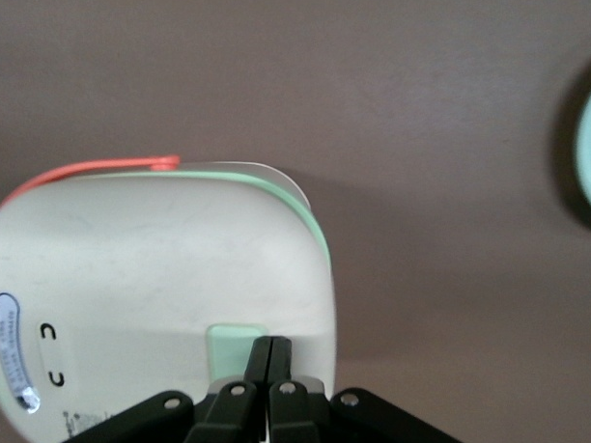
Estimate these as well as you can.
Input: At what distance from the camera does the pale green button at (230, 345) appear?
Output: About 6.7 in.
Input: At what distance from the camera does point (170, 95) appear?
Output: About 13.0 in.
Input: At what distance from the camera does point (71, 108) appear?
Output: About 13.1 in.
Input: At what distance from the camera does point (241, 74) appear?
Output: About 12.9 in.
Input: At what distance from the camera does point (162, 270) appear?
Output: About 6.6 in.
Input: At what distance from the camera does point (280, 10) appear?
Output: About 12.5 in.
